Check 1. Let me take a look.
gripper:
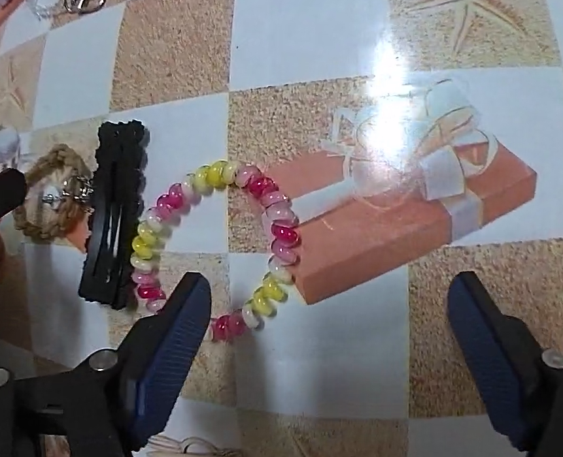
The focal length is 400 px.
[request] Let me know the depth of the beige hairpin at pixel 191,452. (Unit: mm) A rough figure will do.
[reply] about 158 mm
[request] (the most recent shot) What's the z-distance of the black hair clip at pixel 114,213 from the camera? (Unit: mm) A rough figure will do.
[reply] about 164 mm
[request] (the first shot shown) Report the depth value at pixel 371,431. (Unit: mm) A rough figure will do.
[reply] about 135 mm
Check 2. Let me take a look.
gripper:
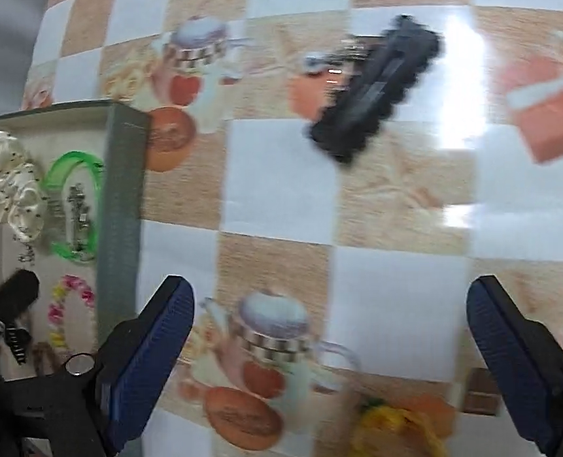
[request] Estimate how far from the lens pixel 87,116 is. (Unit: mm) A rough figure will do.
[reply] about 253 mm
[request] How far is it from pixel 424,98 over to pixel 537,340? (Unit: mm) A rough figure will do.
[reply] about 136 mm
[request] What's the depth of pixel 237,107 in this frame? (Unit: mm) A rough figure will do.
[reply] about 221 mm
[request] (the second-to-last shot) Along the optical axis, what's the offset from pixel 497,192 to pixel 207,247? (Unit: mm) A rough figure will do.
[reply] about 34 mm
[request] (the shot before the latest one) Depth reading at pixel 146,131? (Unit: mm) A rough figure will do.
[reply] about 168 mm
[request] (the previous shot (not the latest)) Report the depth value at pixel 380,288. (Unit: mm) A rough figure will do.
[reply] about 136 mm
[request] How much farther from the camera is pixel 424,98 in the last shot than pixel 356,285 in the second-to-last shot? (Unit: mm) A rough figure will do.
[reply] 40 mm
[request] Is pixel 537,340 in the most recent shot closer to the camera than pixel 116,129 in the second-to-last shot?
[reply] yes
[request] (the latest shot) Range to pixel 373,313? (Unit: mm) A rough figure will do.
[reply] about 190 mm
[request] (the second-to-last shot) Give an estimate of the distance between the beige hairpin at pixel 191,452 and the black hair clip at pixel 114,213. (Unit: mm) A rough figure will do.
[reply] about 111 mm
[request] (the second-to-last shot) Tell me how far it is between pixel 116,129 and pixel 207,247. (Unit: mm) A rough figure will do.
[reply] about 69 mm
